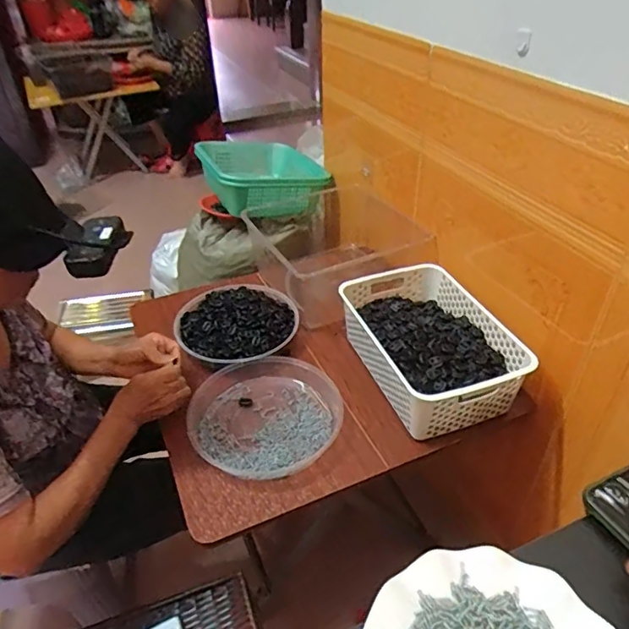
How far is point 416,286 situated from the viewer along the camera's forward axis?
3.254 ft

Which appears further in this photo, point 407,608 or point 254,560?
point 254,560

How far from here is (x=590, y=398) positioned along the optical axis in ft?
2.442

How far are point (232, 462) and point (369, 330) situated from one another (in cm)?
29.6

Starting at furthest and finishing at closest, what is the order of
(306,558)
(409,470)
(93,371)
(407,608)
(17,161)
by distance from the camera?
(409,470) → (306,558) → (93,371) → (17,161) → (407,608)

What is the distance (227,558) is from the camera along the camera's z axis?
124.1cm

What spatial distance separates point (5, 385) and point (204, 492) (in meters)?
0.312

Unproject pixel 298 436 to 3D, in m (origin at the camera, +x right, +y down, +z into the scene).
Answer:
(-0.025, 0.188, 0.805)

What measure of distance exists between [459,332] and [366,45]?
61.3 cm

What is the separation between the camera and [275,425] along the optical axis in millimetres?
824

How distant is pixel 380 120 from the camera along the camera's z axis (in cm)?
127.7

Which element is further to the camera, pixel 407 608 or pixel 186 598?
pixel 186 598

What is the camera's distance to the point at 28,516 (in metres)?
0.658

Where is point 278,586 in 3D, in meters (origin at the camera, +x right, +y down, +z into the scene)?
(-0.072, 0.542, 1.041)

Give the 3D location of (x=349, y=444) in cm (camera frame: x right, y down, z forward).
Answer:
(5.4, 19.8, 79.7)

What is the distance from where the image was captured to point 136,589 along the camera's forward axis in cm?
116.8

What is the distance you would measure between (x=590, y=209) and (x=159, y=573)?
3.727 feet

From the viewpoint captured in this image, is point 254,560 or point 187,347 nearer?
point 187,347

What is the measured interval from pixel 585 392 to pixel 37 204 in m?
0.803

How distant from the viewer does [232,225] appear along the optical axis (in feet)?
4.549

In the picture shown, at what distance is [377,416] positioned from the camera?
84.2cm

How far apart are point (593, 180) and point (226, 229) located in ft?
3.128

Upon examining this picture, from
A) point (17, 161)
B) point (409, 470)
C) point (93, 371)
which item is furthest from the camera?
point (409, 470)
